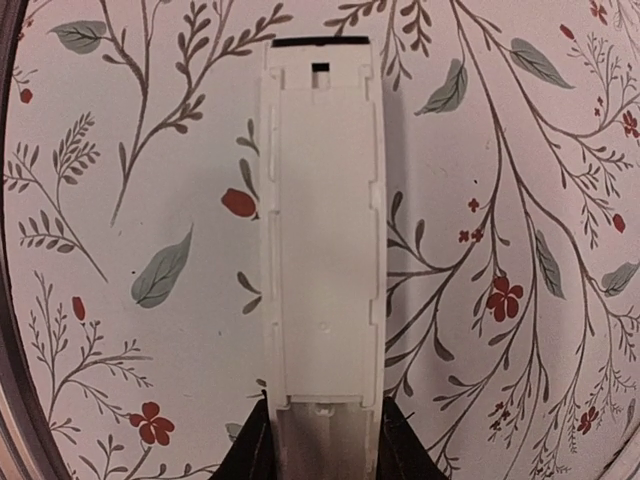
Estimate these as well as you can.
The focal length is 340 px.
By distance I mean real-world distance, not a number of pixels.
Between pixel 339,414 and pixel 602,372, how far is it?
0.124 metres
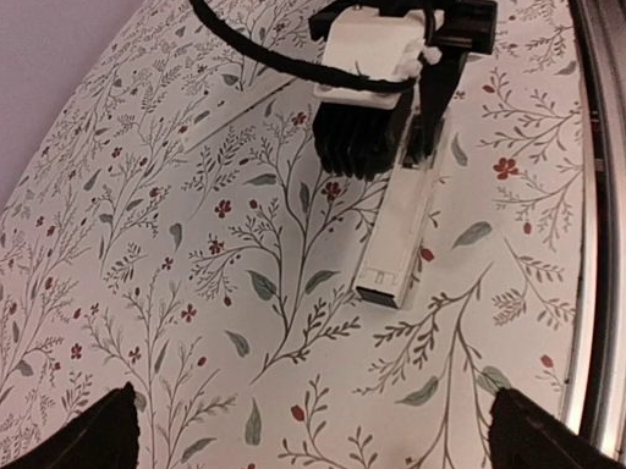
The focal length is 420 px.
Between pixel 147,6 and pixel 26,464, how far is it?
0.782 metres
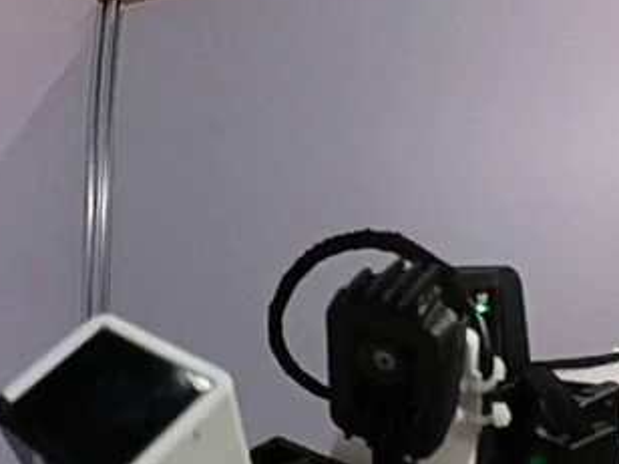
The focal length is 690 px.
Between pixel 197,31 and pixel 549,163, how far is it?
0.522 metres
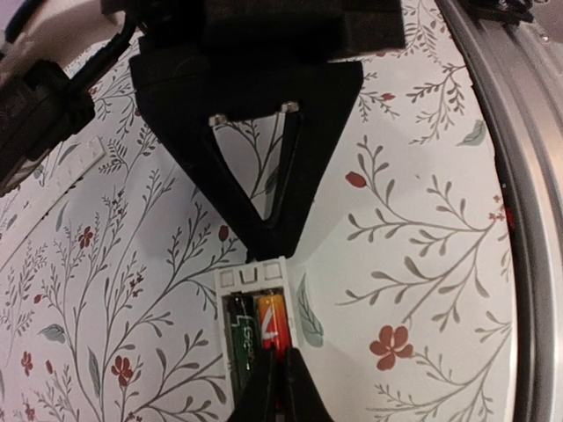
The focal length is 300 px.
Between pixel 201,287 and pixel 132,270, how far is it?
0.045 metres
